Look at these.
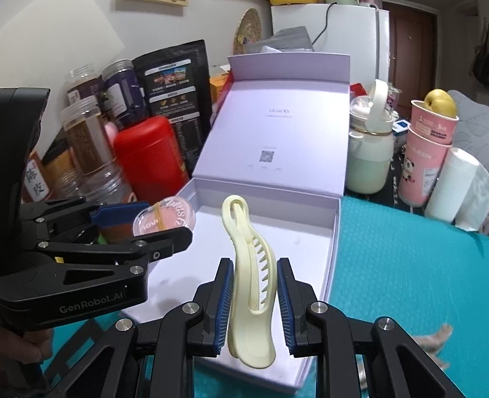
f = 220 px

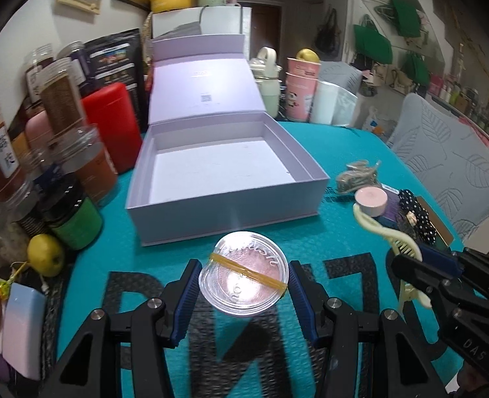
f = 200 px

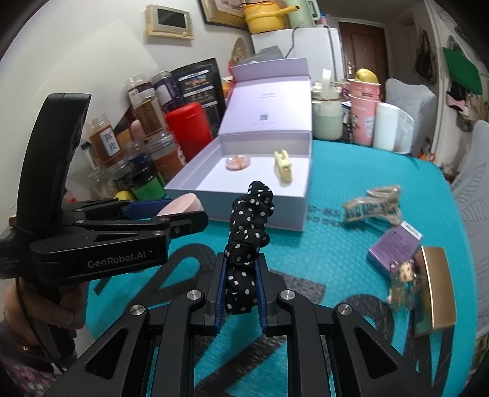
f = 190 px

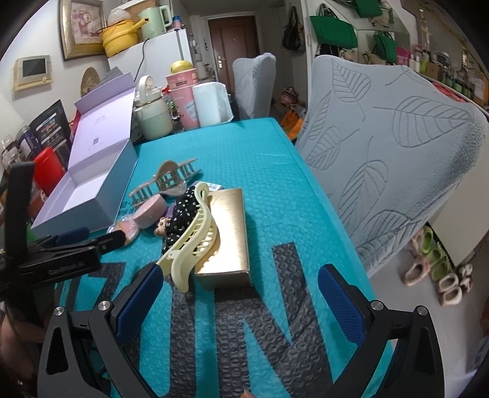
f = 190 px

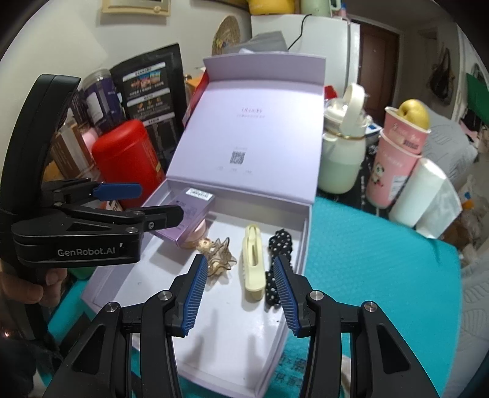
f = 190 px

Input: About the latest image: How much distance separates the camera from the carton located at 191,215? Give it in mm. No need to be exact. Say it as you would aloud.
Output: Two hundred twenty-six millimetres
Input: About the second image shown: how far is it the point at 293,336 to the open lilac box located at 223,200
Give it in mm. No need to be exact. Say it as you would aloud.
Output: One hundred forty-three millimetres
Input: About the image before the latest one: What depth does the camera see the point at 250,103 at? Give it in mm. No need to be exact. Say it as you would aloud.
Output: Five hundred seventy-six millimetres
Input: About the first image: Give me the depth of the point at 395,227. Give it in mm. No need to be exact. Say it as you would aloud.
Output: Two hundred seventy-two millimetres
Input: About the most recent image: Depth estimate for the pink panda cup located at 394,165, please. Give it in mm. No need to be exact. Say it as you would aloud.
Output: Two hundred eighteen millimetres
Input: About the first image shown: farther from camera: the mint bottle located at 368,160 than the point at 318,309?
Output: Yes
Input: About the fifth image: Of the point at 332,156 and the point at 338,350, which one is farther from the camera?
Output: The point at 332,156
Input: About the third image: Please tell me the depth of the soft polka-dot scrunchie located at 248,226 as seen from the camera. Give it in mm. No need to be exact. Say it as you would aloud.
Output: One hundred twenty-one millimetres
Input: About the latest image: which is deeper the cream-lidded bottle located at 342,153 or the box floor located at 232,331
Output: The cream-lidded bottle
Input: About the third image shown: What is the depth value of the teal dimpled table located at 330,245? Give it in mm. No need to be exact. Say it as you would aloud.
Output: Two hundred nineteen millimetres
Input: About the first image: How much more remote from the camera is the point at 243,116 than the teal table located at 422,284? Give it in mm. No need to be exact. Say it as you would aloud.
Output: One hundred sixty millimetres
